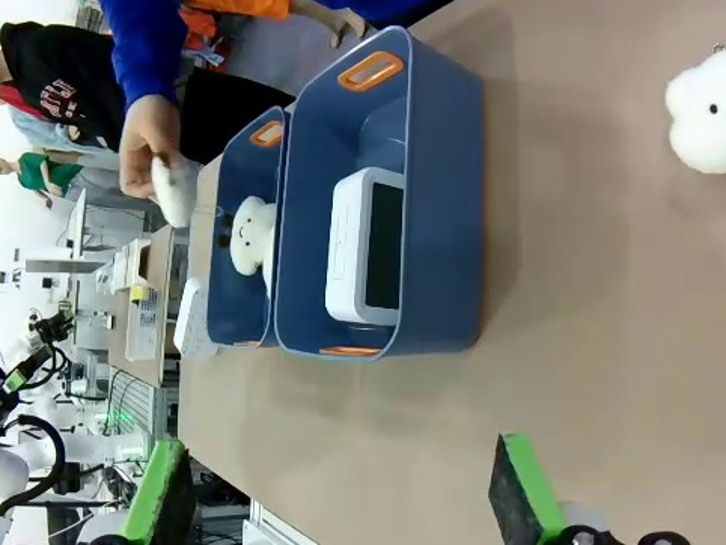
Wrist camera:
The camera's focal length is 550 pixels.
### Kindly provide the distance between pixel column 98, row 356 and pixel column 402, row 12.
(1) 225cm (2) 360cm (3) 88cm (4) 141cm
2

### Tell me the distance from the viewpoint to pixel column 402, row 12.
(1) 96cm (2) 68cm
2

### Which sits further from the lens, pixel column 98, row 356 or pixel column 416, row 167?
(1) pixel column 98, row 356 (2) pixel column 416, row 167
1

### Does the camera see pixel column 235, row 297 from a shorter distance than pixel column 514, row 76?
(1) No (2) Yes
1

### how far is pixel column 416, row 167 from pixel column 514, row 76 in real life
(1) 14cm (2) 7cm
1

### Guess how far pixel column 417, row 35 is from the lens.
(1) 102cm (2) 31cm (3) 56cm (4) 186cm
3

### Estimate the real-world distance between pixel column 470, row 331 and pixel column 235, row 297.
(1) 58cm (2) 40cm
2

